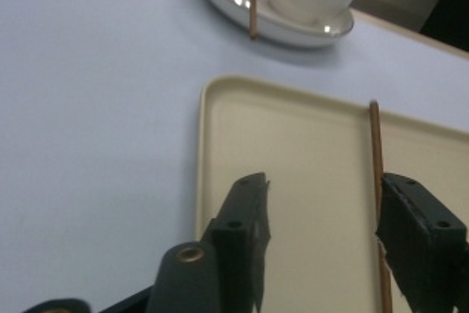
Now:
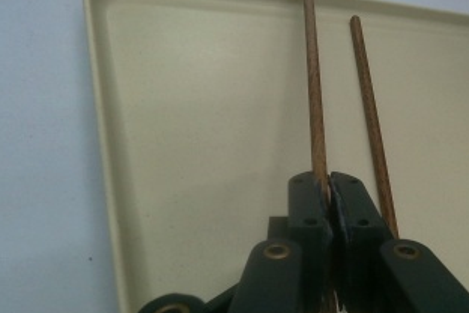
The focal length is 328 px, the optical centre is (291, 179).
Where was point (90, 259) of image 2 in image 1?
hidden
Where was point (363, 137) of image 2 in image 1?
hidden
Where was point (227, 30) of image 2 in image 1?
[300, 133]
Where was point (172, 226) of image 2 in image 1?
hidden
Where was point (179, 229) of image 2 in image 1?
hidden
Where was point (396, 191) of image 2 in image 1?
hidden
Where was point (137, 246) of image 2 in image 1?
hidden
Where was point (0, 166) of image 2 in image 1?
[121, 218]
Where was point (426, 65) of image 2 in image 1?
[464, 184]
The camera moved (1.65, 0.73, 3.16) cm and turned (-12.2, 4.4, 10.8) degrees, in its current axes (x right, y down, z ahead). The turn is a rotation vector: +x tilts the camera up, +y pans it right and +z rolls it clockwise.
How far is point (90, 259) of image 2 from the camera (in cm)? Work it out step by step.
Same point in image 1: hidden, so can't triangulate
Depth by eye ≈ 11.4 cm
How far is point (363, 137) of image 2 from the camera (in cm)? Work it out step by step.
Same point in image 1: hidden, so can't triangulate
Depth by eye ≈ 19.3 cm
